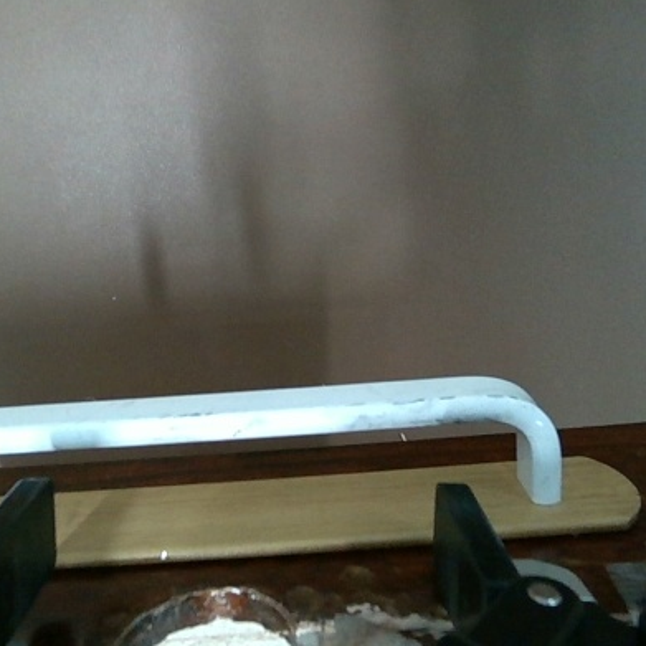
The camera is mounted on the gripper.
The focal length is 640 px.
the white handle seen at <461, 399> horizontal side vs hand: right
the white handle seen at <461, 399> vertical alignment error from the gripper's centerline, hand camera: 2.9 cm up
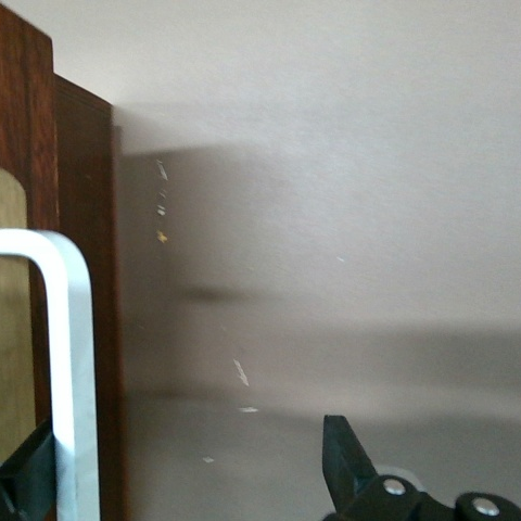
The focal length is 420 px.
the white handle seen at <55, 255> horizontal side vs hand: left
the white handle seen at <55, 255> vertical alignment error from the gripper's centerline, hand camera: 6.8 cm up
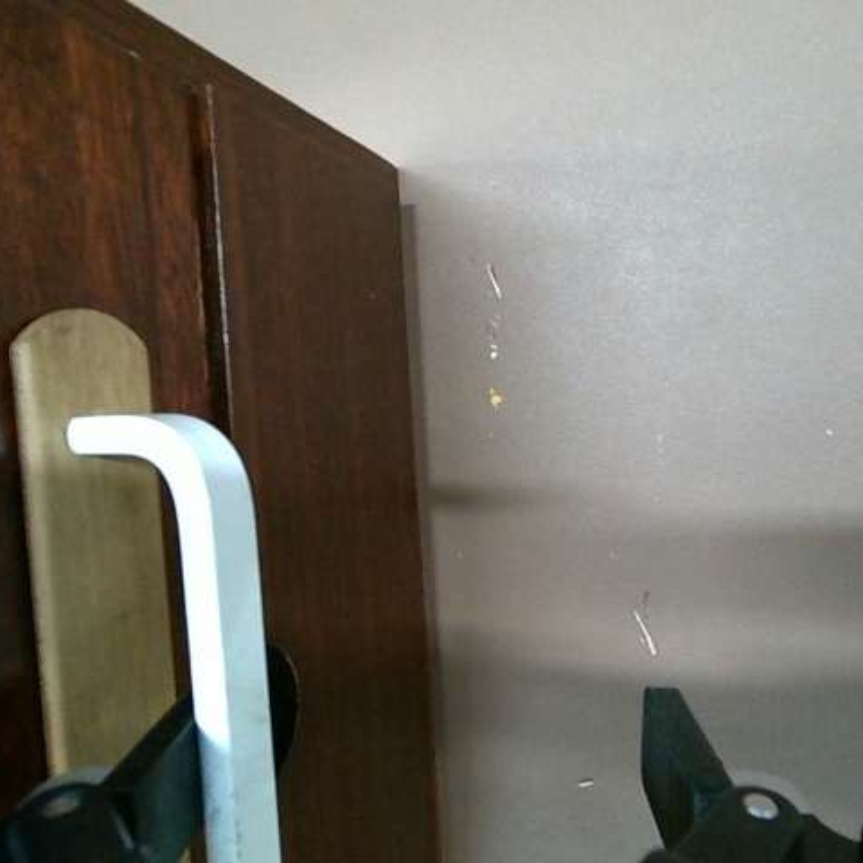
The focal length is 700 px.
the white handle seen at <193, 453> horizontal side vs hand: left
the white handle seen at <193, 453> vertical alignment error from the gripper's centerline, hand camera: 6.3 cm up
